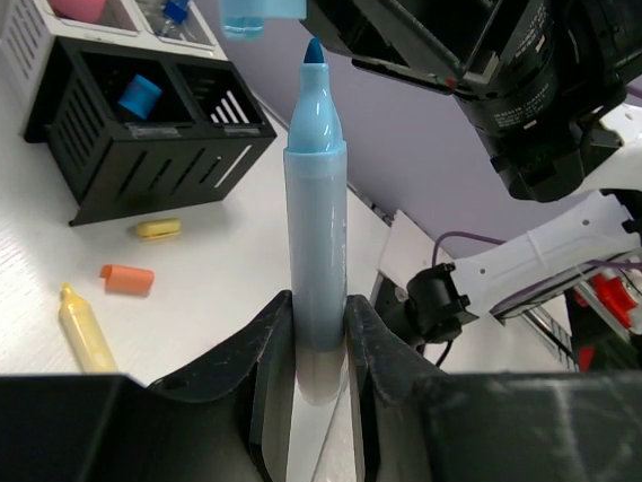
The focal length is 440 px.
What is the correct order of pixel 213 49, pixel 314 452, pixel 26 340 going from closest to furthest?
1. pixel 26 340
2. pixel 314 452
3. pixel 213 49

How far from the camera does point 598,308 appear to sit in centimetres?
139.3

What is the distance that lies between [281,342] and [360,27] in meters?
0.12

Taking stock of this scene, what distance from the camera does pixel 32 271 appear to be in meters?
0.38

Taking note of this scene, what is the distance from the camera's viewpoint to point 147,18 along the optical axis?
1.667 feet

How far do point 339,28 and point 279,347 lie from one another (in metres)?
0.12

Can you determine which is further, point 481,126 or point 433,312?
point 433,312

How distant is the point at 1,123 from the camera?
1.445 ft

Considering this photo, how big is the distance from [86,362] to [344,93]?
57.8 cm

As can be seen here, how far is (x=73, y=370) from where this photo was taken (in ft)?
1.19

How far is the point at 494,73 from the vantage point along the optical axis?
0.499 ft

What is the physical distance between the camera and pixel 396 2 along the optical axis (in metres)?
0.12

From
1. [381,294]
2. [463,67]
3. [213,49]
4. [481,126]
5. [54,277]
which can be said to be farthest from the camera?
[381,294]

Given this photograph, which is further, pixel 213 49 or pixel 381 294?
pixel 381 294

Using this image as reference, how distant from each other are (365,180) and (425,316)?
1.224ft

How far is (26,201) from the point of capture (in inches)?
16.30

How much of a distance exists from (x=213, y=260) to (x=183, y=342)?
111 mm

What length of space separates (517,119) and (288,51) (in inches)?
23.48

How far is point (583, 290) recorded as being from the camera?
1.38 meters

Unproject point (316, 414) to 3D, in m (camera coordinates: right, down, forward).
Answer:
(-0.005, 0.193, 0.485)

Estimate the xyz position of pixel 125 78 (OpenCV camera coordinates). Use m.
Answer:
(-0.185, -0.154, 0.429)

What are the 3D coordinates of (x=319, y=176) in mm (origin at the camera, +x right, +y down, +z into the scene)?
(0, -16, 114)
